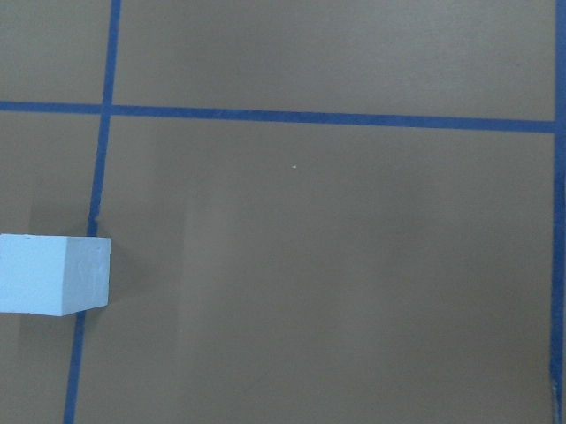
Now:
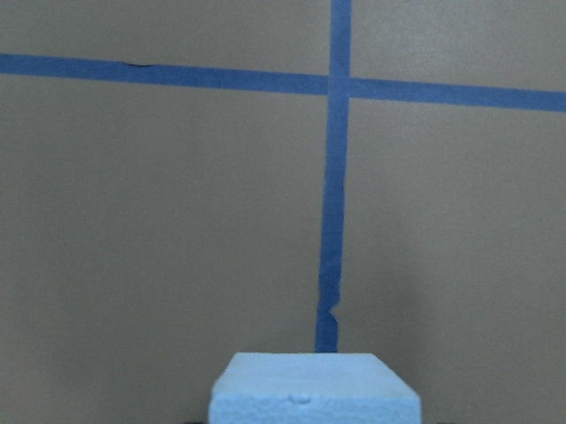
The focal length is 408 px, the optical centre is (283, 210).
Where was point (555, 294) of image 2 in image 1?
[200, 212]
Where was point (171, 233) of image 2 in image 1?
[26, 182]
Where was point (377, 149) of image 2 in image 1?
[121, 140]
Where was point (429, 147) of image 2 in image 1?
[146, 139]
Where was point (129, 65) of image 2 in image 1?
[11, 102]
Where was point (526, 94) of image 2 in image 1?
[198, 109]
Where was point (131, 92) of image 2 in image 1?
[11, 115]
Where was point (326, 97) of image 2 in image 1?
[100, 115]
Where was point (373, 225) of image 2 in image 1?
[117, 178]
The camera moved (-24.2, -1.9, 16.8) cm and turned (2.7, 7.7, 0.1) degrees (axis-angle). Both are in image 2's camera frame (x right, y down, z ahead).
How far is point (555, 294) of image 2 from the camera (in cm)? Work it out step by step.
Same point in image 1: (200, 212)
Lens distortion: small
Without the rotation = (200, 212) rotated by (-2.7, -7.7, -0.1) degrees = (141, 232)
Parallax in x = 141 - 555 = -414 px
Pixels from centre = 141 - 283 = -142 px
Depth = (focal length * move right - pixels from centre * move ahead) / parallax = (408 * (-24.2) - (-142) * 16.8) / (-414) = (-9873.6 - (-2385.6)) / (-414) = -7488 / (-414) = 18.1 cm
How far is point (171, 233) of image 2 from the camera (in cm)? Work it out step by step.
Same point in image 1: (26, 182)
Lens distortion: small
Without the rotation = (26, 182) rotated by (-2.7, -7.7, -0.1) degrees = (-58, 200)
Parallax in x = -58 - 171 = -229 px
Pixels from centre = -58 - 283 = -341 px
Depth = (focal length * move right - pixels from centre * move ahead) / parallax = (408 * (-24.2) - (-341) * 16.8) / (-229) = (-9873.6 - (-5728.8)) / (-229) = -4144.8 / (-229) = 18.1 cm
